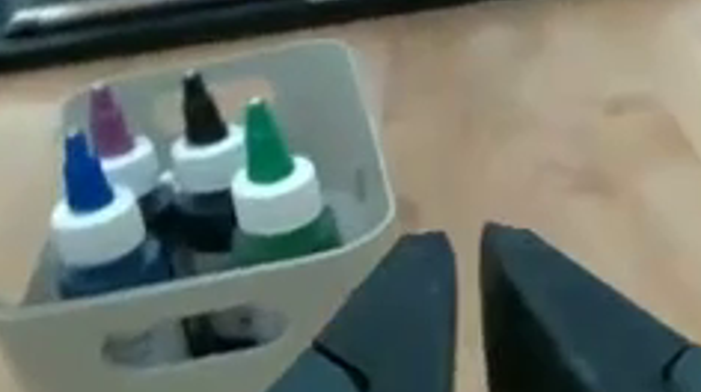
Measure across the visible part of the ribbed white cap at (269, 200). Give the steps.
Actual size ≈ 2.5 cm
Edges: (237, 207), (318, 190)
Size in the image = √((318 - 237)² + (207 - 190)²) = 83 px
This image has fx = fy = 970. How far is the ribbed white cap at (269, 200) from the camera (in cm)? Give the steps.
Depth = focal length × actual size / size in the image = 970 × 2.5 / 83 = 29.2 cm
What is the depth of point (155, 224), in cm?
32.3
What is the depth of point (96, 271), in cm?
29.5
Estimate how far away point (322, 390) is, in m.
0.068
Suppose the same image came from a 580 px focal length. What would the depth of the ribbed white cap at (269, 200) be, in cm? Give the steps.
Depth = focal length × actual size / size in the image = 580 × 2.5 / 83 = 17.5 cm
